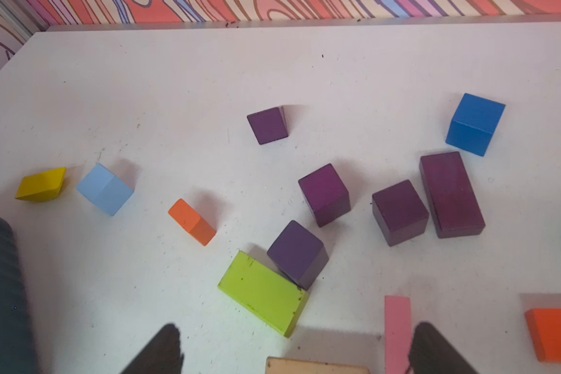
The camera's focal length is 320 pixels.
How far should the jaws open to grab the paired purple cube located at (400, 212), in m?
~0.034 meters
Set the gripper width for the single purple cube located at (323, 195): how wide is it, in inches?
~1.2 inches
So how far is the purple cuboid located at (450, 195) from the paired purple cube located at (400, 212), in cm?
~4.4 centimeters
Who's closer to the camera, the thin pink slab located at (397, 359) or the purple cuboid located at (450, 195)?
the thin pink slab
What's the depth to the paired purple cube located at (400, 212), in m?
~0.225 meters
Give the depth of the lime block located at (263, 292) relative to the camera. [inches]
~9.1 inches
